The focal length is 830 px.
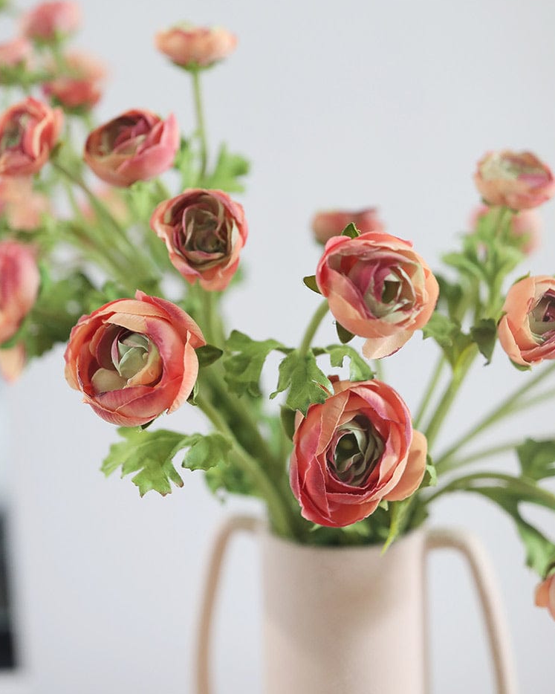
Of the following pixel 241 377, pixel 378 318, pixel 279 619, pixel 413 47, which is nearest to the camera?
pixel 378 318

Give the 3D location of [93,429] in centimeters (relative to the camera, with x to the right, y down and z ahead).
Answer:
(-25, 11, 113)

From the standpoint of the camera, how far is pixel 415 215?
0.99m

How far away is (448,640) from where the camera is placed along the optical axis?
3.46 feet

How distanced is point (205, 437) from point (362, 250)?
14 cm

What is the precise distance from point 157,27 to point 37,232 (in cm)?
54

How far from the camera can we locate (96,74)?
0.68m

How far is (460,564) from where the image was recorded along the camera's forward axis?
40.9 inches

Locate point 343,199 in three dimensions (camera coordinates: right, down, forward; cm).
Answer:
(8, -18, 101)

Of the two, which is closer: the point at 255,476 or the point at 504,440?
the point at 255,476

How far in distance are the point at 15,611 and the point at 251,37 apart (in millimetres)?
869

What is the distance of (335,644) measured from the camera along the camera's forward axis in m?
0.54

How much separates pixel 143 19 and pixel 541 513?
0.78 meters

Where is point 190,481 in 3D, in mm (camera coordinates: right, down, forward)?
(-113, 176, 1091)

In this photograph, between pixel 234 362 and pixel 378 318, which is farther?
pixel 234 362

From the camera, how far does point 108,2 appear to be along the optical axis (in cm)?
103

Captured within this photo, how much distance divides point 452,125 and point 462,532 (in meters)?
0.54

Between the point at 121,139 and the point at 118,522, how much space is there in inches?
29.7

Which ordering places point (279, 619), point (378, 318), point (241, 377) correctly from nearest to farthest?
point (378, 318) < point (241, 377) < point (279, 619)

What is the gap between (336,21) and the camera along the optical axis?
98 centimetres

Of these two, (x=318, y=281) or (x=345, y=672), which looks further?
(x=345, y=672)

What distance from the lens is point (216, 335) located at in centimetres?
53

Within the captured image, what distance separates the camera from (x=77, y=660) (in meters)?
1.19
